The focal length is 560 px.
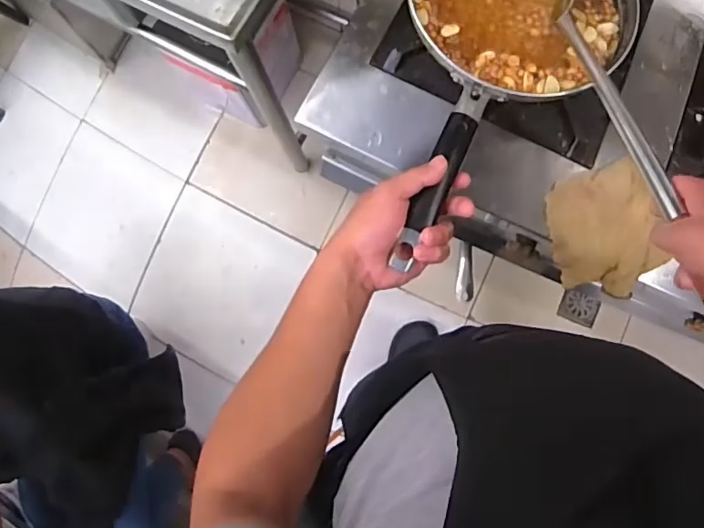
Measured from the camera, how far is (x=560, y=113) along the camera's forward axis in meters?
0.642

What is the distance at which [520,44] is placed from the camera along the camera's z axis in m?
0.592

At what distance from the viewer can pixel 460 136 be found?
1.734 ft

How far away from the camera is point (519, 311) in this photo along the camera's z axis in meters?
1.382

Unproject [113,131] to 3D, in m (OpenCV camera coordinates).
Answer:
(-0.714, -0.344, 1.503)

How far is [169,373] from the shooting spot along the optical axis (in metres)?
1.099

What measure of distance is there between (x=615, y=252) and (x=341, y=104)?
380 millimetres

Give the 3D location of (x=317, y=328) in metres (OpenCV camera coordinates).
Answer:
(-0.030, 0.054, 0.471)

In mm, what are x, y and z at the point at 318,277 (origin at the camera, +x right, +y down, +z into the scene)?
(-30, 12, 496)

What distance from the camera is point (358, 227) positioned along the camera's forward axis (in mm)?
500

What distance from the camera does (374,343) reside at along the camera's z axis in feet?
4.596

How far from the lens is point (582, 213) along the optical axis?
0.627 m

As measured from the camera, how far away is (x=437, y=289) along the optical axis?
1512 mm
